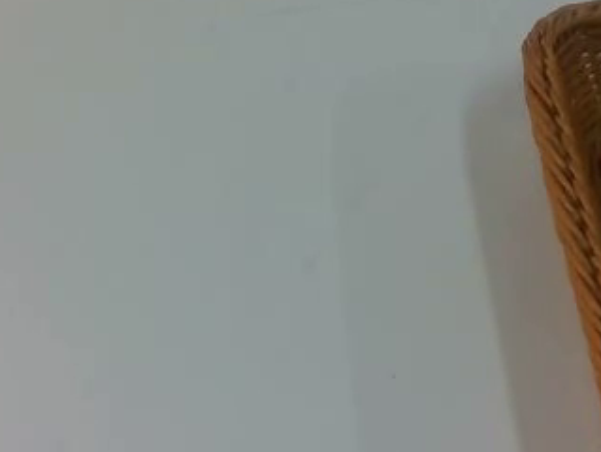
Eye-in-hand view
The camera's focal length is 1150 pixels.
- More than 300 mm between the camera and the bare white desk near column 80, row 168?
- Yes
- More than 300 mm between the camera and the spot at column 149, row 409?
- Yes
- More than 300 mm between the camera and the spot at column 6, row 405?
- Yes
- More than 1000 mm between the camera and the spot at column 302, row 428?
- No
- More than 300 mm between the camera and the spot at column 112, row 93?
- Yes
